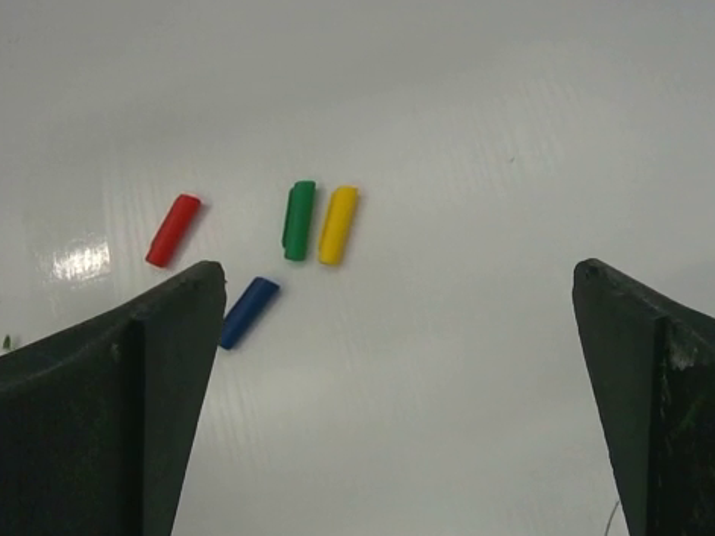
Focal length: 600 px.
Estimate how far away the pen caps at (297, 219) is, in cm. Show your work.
Real size ≈ 4.1 cm
Opposite edges: (292, 260), (303, 181)
Size in the image = √((303 − 292)² + (260 − 181)²) = 80 px
Depth = focal length × real size ÷ size in the image = 600 × 4.1 ÷ 80 = 30.8 cm
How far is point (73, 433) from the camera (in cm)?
8.2
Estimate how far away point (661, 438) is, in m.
0.100
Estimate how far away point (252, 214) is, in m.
0.323
